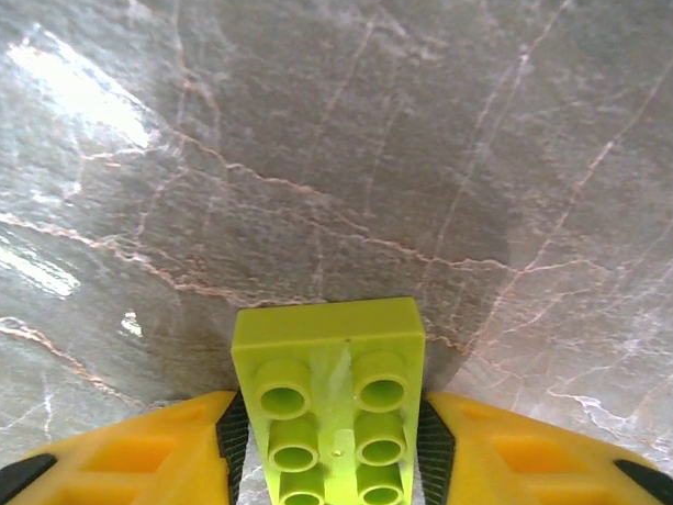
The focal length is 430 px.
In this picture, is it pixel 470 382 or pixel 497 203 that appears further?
pixel 470 382

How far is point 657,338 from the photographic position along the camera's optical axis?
8.7 cm

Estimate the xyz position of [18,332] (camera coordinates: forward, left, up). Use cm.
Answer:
(7.6, 5.7, -1.4)

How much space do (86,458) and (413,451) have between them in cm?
6.0

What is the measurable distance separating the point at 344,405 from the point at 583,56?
0.066 m

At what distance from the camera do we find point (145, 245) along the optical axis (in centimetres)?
6.8

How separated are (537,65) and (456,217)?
0.078ft

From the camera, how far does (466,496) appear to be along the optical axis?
0.215ft

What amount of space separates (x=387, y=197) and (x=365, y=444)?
4.6 centimetres

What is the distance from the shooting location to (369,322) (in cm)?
7.3

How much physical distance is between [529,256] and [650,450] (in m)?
0.076

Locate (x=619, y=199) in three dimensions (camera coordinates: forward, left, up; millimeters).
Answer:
(69, -45, 8)

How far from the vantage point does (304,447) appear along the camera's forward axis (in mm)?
79

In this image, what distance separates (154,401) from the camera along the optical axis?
8.8 centimetres

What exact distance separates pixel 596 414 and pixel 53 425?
121 millimetres

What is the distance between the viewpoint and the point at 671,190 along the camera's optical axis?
68mm

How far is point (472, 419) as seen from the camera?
77 millimetres

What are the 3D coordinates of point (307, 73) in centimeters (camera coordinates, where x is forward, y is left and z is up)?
(5.5, 0.4, 2.3)

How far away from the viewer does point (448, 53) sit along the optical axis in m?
0.055

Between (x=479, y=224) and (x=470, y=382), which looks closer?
(x=479, y=224)

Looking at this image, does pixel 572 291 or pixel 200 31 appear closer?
pixel 200 31
